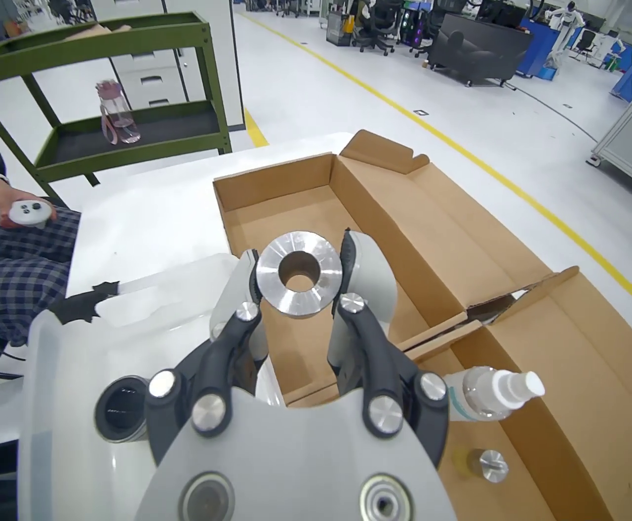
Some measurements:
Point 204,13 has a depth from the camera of 4.1 ft.
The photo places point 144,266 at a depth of 1.2 ft.
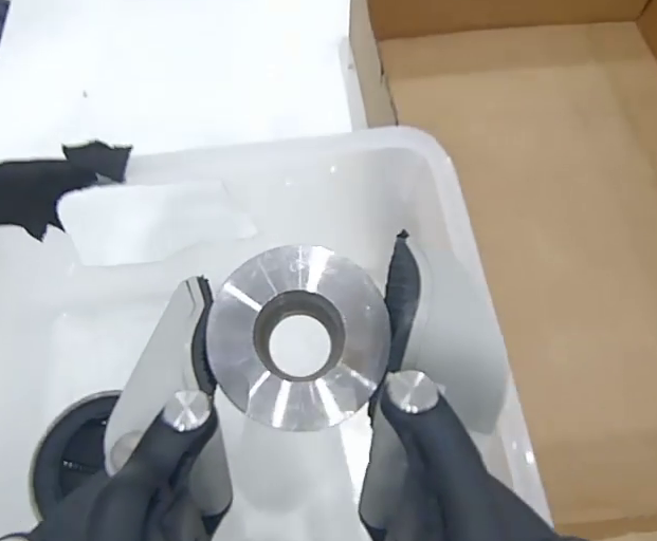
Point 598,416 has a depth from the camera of 0.8 ft.
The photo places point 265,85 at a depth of 1.1 ft.
